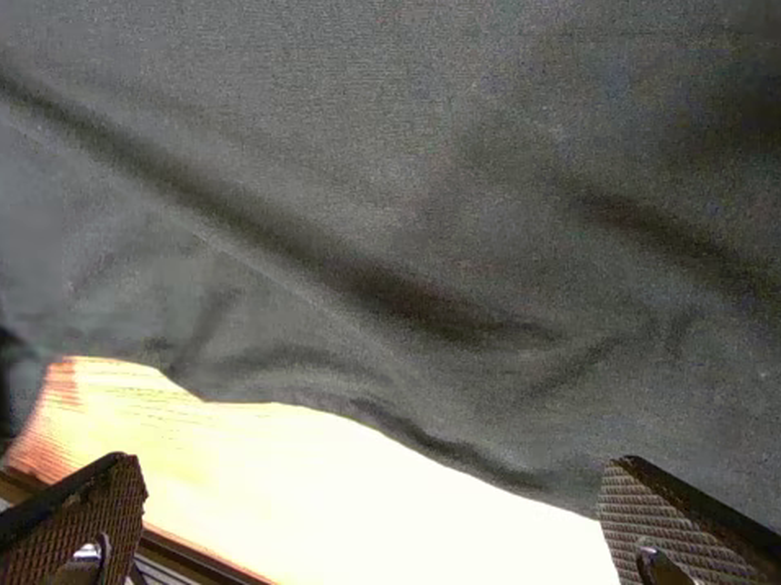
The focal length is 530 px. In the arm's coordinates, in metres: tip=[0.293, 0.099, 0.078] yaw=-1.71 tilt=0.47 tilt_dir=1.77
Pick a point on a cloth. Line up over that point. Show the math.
Cloth: at (490, 224)
Going straight down, the gripper lands at: (497, 261)
Gap right in the picture ~ -0.004 m
Gap up in the picture ~ 0.012 m
Picture right, in the arm's axes = (cos(yaw), sin(yaw)) = (cos(-1.71), sin(-1.71)) = (-0.139, -0.990)
Picture up, in the arm's axes = (-sin(yaw), cos(yaw)) = (0.990, -0.139)
Move = gap right * picture right + gap up * picture up = -0.004 * (-0.139, -0.990) + 0.012 * (0.990, -0.139) = (0.012, 0.002) m
New position = tip + move = (0.293, 0.099) + (0.012, 0.002) = (0.305, 0.101) m
Length of the move = sqrt(0.012**2 + 0.002**2) = 0.012 m
Lined up to begin with (within 0.02 m)? 0.012 < 0.02, so yes
